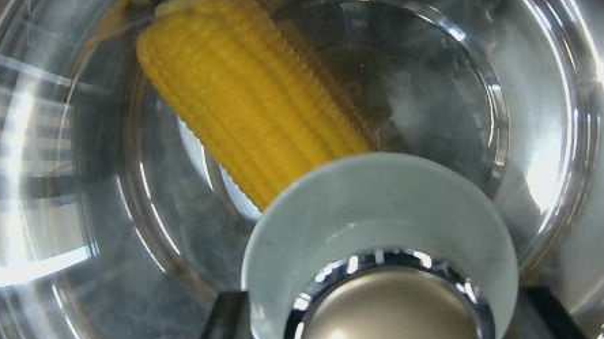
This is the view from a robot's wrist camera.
The TCP must translate sideways to align with the lid at (514, 29), by 6.0 cm to the right.
The lateral correction needed for the corn is to the left.
The remaining forward travel before the fingers are even with the lid at (514, 29) is 9.9 cm.
Aligning the fingers with the corn, as seen in the wrist camera, takes a vertical move of 4.1 cm up.
Counting only the direction the gripper points, the corn is ahead of the jaw tips by 6.6 cm.
